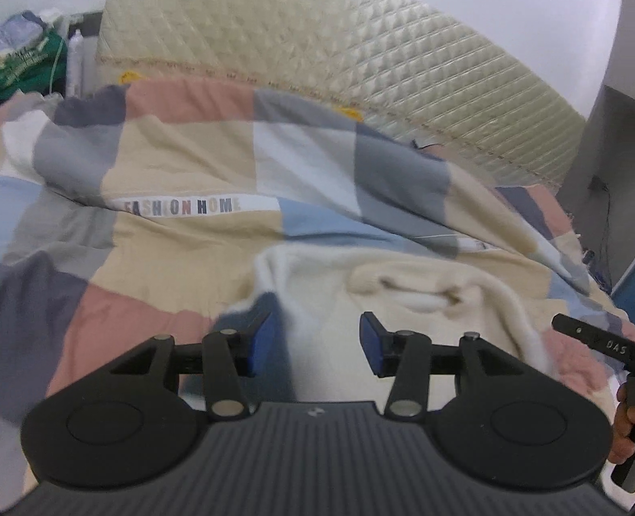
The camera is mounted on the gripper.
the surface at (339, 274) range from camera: 339 mm
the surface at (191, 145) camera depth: 425 mm
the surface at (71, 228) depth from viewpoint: 285 mm
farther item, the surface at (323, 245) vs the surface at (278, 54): the surface at (278, 54)
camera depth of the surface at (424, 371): 76 mm
